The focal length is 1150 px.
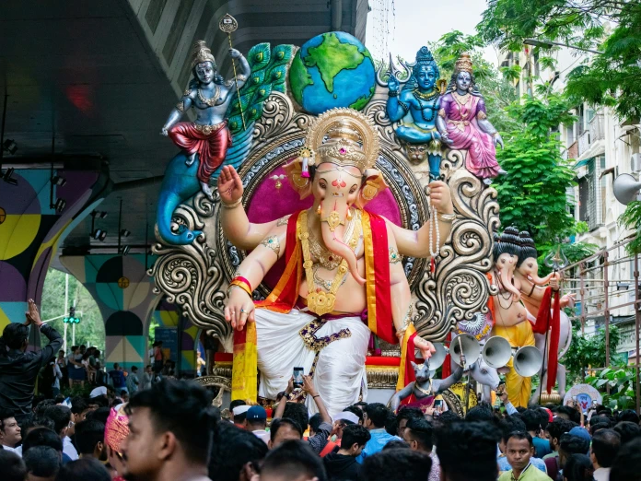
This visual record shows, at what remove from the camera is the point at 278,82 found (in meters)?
13.7

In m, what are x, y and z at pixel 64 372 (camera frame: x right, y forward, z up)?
(-4.96, 22.30, -2.56)

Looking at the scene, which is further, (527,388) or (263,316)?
(527,388)

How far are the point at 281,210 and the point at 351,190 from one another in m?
1.31

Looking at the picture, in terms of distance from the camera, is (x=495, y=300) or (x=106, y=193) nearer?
(x=495, y=300)

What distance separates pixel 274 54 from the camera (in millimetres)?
13845

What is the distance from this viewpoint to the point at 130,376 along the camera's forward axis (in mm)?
24730

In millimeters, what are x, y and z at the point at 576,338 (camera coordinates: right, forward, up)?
(5985, 26796, -2289)

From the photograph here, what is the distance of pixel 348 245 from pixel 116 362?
17.8m

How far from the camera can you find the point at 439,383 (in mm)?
12575

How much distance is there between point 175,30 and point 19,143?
4.46 meters

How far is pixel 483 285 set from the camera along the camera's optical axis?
1325 centimetres

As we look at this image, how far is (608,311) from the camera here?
20.7 metres

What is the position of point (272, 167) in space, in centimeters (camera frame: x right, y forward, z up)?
(-57, 1352, 86)

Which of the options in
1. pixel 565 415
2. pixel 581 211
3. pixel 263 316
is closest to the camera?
pixel 565 415

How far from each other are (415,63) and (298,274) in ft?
9.55

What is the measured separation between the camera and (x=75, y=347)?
81.9ft

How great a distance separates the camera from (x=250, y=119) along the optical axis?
13.5m

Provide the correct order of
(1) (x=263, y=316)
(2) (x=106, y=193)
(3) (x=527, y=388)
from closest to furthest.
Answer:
1. (1) (x=263, y=316)
2. (3) (x=527, y=388)
3. (2) (x=106, y=193)

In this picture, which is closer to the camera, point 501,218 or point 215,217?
point 215,217

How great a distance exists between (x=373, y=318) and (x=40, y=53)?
203 inches

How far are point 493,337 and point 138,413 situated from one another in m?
9.36

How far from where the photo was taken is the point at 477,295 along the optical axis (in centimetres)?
1325
